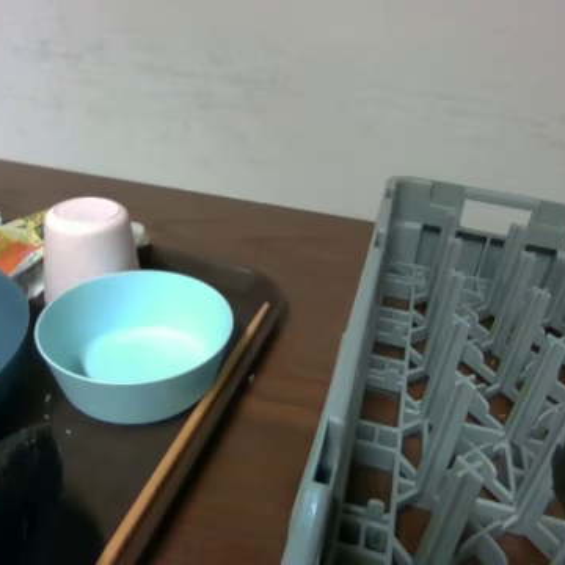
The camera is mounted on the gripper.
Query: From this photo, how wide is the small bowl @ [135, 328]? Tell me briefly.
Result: Close to 4.3 inches.
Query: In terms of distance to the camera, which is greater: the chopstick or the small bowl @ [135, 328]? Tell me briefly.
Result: The small bowl sits farther back.
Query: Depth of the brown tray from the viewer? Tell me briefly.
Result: 11.1 inches, roughly.
